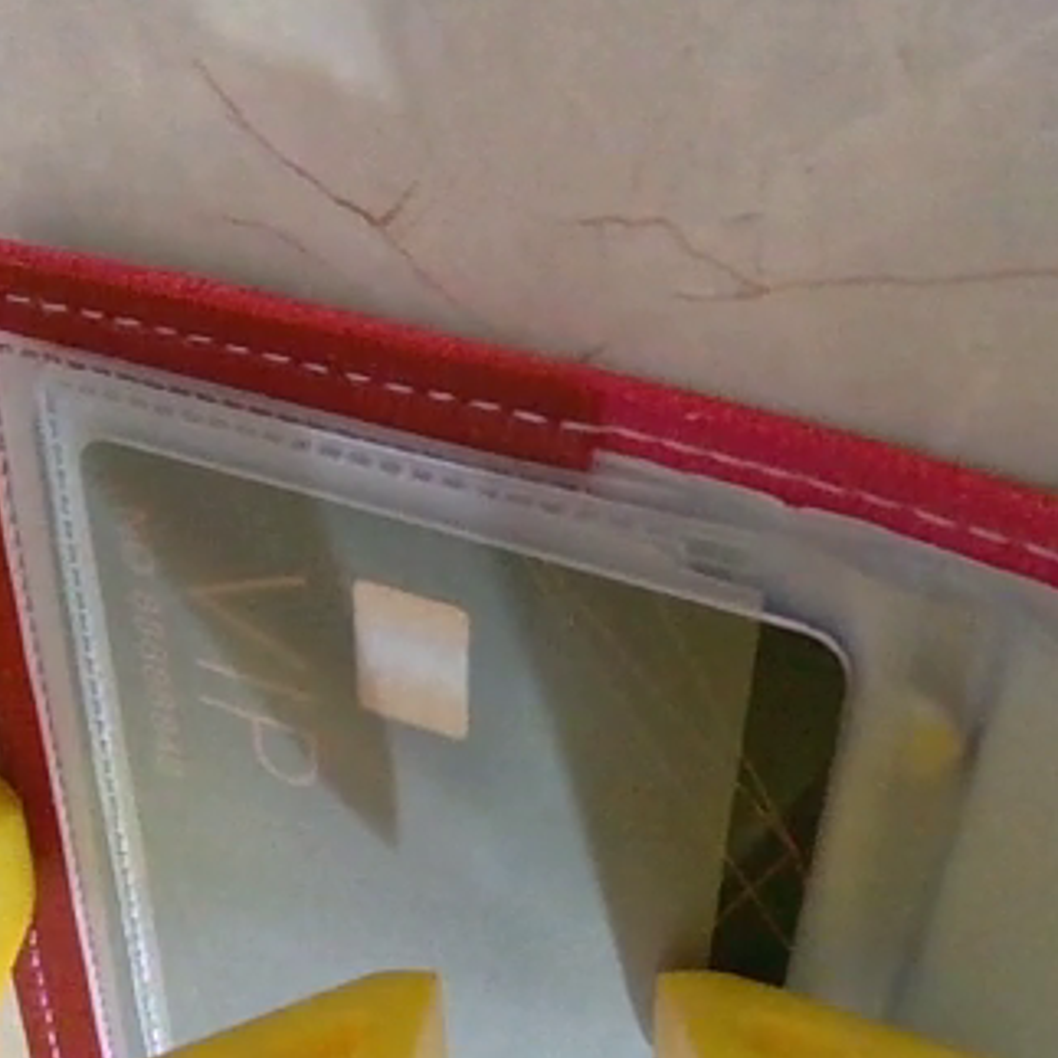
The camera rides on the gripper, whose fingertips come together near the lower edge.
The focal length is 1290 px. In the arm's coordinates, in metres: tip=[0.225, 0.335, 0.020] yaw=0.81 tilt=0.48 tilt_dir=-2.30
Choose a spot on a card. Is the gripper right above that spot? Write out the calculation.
Card: at (450, 777)
Where the gripper would land: (587, 982)
Gap right in the picture ≈ -0.010 m
Gap up in the picture ≈ 0.017 m
Picture right, in the arm's axes = (cos(yaw), sin(yaw)) = (cos(0.81), sin(0.81)) = (0.689, 0.724)
Picture up, in the arm's axes = (-sin(yaw), cos(yaw)) = (-0.724, 0.689)
Move = gap right · picture right + gap up · picture up = -0.010 · (0.689, 0.724) + 0.017 · (-0.724, 0.689) = (-0.019, 0.004) m
New position = tip + move = (0.225, 0.335) + (-0.019, 0.004) = (0.206, 0.339) m
Length of the move = √((-0.019)² + 0.004²) = 0.019 m
Lined up (within 0.02 m)? 0.019 < 0.02, so yes
